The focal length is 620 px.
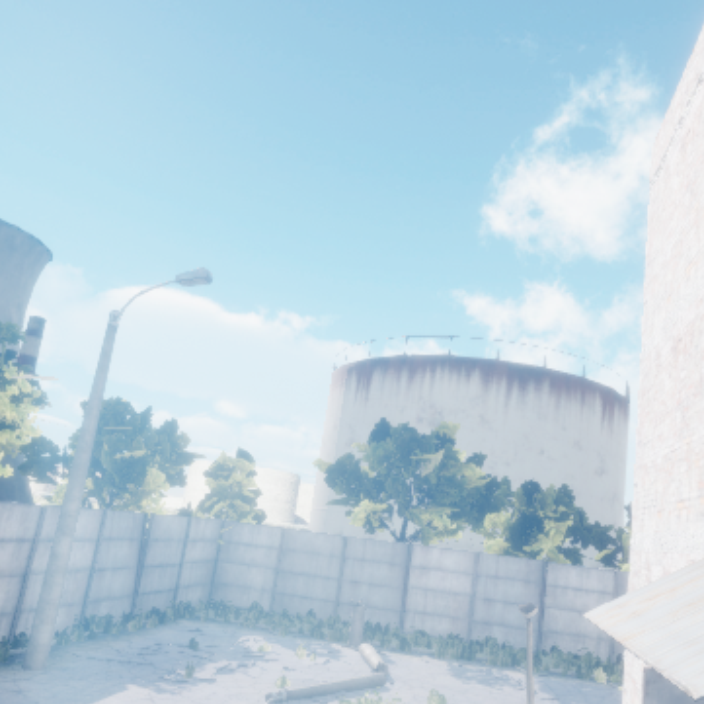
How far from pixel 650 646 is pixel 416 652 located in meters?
20.6

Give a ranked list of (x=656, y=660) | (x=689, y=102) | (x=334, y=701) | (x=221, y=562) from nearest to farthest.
1. (x=656, y=660)
2. (x=689, y=102)
3. (x=334, y=701)
4. (x=221, y=562)

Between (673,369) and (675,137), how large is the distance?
436cm

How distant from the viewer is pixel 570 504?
31881 millimetres

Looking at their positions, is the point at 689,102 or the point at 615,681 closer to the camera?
the point at 689,102

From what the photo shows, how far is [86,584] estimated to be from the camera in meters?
19.4

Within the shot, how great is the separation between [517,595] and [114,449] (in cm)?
1758

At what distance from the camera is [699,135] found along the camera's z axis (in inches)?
364

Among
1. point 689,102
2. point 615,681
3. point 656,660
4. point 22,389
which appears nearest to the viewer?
point 656,660

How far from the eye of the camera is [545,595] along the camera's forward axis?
24621 millimetres

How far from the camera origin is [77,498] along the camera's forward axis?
16.0 m

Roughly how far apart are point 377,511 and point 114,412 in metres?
12.7

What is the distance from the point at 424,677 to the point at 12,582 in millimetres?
11609

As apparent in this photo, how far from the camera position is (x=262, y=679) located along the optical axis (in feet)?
52.4

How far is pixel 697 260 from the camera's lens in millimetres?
8566

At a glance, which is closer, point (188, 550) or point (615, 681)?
point (615, 681)

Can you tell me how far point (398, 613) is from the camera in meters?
25.8

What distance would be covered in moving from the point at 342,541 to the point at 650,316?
19.3m

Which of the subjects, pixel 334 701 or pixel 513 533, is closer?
pixel 334 701

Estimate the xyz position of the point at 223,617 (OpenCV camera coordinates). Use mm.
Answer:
(-4987, 10687, 24625)

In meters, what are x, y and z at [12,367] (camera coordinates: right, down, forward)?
(-11.76, 0.74, 23.38)

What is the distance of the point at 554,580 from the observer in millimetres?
24668

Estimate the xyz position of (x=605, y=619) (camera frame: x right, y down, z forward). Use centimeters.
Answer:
(204, 215, 463)
